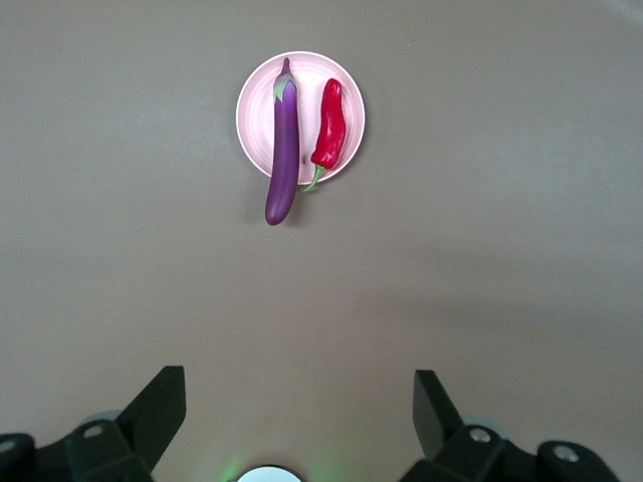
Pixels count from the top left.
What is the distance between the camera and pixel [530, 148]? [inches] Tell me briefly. Along the camera's viewing axis, pixel [530, 148] is 24.3 in out.
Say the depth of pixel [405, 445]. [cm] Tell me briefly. Pixel [405, 445] has a depth from the camera of 70.8 cm.
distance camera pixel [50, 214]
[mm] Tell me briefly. Relative to the camera, pixel [50, 214] sits at a depth of 660 mm.
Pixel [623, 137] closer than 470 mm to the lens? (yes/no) no
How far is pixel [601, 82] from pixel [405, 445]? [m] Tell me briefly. The distance separating pixel [601, 82] and pixel [405, 445] is roughly 0.688 m.
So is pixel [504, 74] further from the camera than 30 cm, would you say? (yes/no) yes
